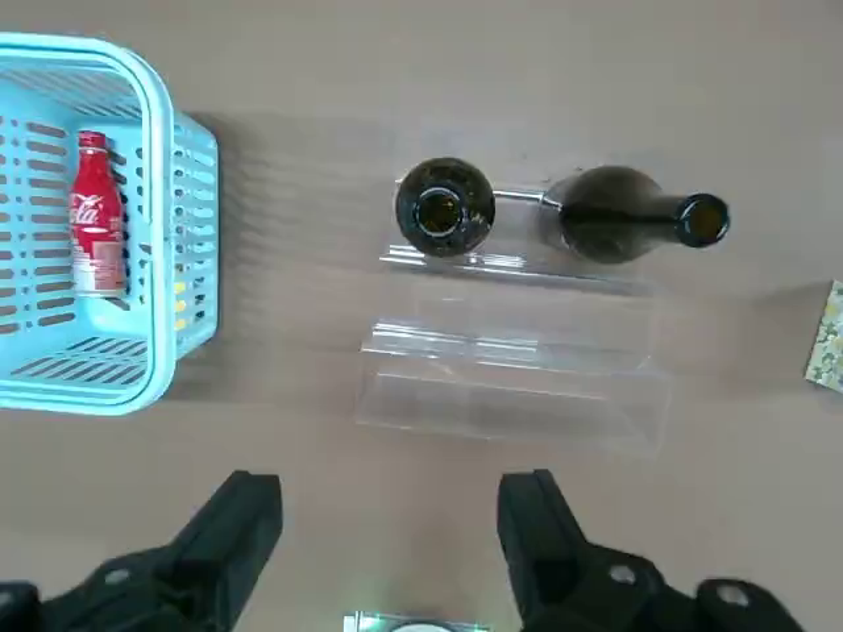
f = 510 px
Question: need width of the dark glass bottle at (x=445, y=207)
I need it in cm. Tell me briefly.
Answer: Looks like 7.0 centimeters.

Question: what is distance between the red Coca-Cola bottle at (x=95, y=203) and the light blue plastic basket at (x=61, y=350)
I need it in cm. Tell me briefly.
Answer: It's about 17.0 centimeters.

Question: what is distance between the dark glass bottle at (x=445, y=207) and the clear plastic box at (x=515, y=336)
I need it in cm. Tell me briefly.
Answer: Roughly 30.0 centimeters in a straight line.

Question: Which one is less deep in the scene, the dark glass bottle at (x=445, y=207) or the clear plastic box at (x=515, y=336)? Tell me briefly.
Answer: I'd say the dark glass bottle.

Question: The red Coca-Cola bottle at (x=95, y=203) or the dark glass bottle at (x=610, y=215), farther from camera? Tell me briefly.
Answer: The red Coca-Cola bottle is the more distant one.

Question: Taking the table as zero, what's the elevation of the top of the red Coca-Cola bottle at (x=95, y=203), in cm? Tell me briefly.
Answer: Its top is 5.5 centimeters up.

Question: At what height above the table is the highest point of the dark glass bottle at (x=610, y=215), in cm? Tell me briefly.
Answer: It reaches 31.9 centimeters.

